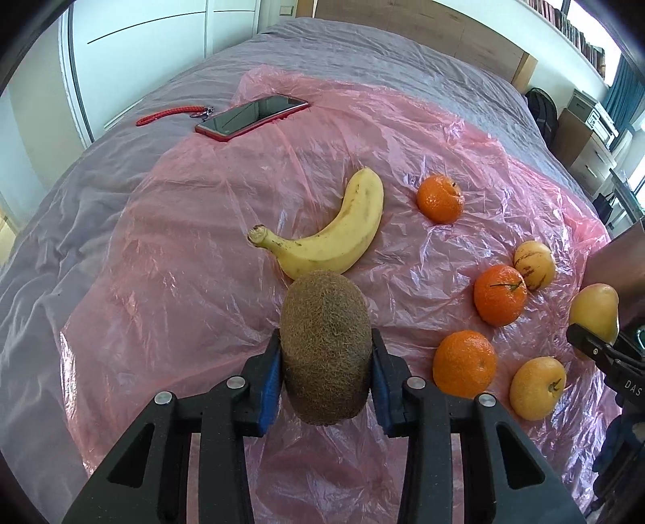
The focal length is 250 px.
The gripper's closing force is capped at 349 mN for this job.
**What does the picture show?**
A gripper reaches over a bed covered with a pink plastic sheet, where various fruits and a phone are laid out.

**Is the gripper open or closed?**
The gripper is partly open, with its jaws apart around an object.

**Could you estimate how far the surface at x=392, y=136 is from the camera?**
The distance between the lens and the surface at x=392, y=136 is 230 mm.

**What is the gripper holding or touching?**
A brown kiwi

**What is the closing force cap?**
The closing force is capped at 349 mN.

